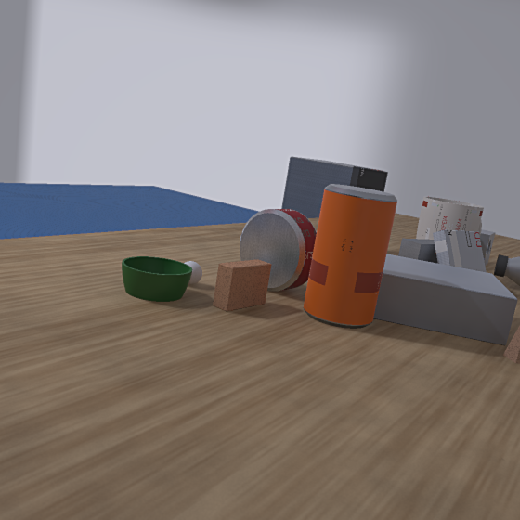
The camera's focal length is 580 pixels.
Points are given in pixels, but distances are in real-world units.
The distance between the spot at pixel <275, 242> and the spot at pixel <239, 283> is 9 centimeters.
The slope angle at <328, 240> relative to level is 90 deg.
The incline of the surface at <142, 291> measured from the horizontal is 74 deg.
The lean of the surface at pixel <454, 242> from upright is 27 deg.
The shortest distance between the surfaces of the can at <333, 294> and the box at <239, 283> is 4 centimeters.
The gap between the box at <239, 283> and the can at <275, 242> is 4 centimeters.
